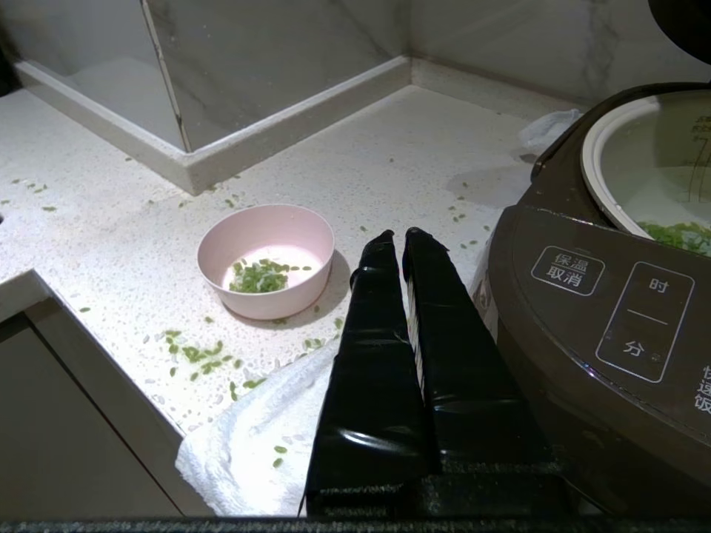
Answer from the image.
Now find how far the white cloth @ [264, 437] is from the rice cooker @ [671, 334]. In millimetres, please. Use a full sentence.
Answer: Measured in 3D, the distance from the rice cooker @ [671, 334] to the white cloth @ [264, 437] is 257 millimetres.
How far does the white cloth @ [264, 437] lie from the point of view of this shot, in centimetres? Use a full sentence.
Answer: Along the camera's viewing axis, the white cloth @ [264, 437] is 32 centimetres out.
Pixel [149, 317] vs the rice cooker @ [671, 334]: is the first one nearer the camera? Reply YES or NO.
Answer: NO
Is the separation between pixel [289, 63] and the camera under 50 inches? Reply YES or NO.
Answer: YES
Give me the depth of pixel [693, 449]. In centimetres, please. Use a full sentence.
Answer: From the lens, pixel [693, 449] is about 13 centimetres away.
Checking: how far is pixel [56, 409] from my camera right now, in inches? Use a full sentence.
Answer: Pixel [56, 409] has a depth from the camera of 23 inches.
